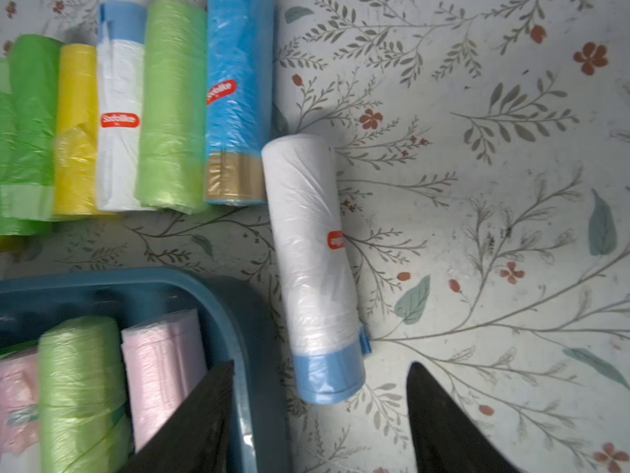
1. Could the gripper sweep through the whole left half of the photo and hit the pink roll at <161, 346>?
yes
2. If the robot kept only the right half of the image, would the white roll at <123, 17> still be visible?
no
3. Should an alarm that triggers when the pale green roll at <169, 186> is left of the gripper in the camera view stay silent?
no
